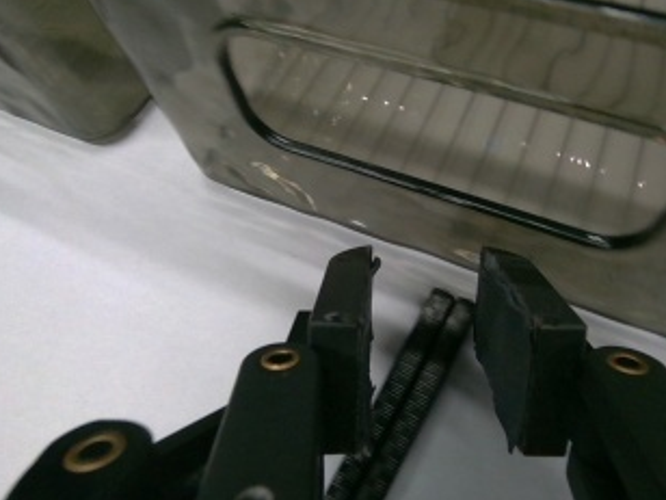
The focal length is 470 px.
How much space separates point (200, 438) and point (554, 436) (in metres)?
0.051

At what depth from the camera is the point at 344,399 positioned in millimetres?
70

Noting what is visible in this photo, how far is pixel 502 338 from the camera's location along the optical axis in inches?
3.01

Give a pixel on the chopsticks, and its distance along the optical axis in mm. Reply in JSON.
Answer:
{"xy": [411, 384], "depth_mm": 106}

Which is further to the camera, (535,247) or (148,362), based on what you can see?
(148,362)

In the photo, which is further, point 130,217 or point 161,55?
point 130,217

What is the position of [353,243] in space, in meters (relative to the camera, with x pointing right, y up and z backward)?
(0.006, 0.002, -0.129)

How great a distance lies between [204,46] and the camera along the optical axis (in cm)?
9.2

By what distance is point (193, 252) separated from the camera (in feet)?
0.437

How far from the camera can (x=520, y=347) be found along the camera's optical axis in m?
0.069

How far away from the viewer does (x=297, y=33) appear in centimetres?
7.8

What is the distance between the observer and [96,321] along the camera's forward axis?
0.129 metres

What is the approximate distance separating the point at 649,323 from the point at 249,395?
0.091 metres

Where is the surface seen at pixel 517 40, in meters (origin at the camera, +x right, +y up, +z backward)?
(0.024, 0.028, -0.059)

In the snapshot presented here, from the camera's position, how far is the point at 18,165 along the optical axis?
0.158 meters

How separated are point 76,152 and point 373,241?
0.329 ft
